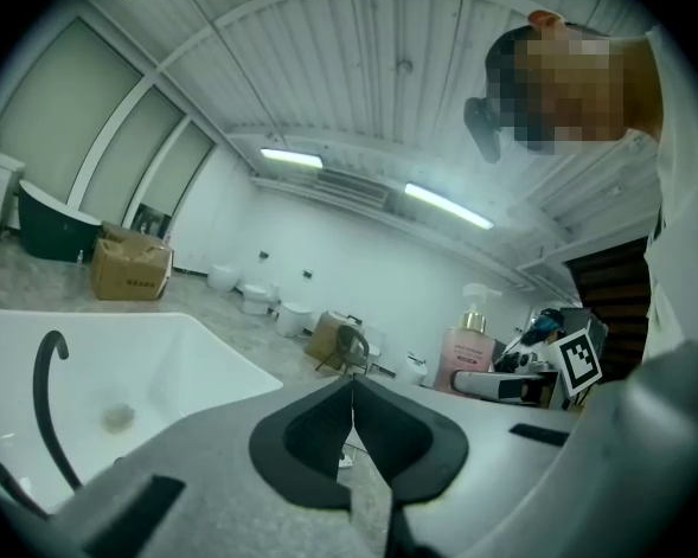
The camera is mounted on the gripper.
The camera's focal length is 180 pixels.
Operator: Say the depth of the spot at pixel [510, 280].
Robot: 113.6 in
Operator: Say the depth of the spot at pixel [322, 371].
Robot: 87.3 in
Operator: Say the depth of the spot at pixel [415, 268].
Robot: 131.6 in
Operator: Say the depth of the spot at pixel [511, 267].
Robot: 114.7 in
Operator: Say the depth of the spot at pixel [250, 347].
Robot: 75.8 in
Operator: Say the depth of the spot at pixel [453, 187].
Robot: 84.6 in
